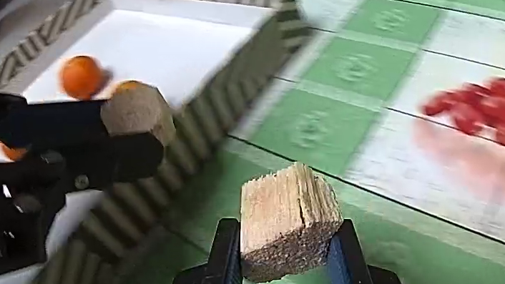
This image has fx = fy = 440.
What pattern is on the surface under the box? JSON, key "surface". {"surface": "green and white checked pattern"}
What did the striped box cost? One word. Unknown
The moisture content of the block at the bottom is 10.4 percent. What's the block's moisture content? 10.4 percent
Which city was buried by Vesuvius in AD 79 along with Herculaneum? Pompeii
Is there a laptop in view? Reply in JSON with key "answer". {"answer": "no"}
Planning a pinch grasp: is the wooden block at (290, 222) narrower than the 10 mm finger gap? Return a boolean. false
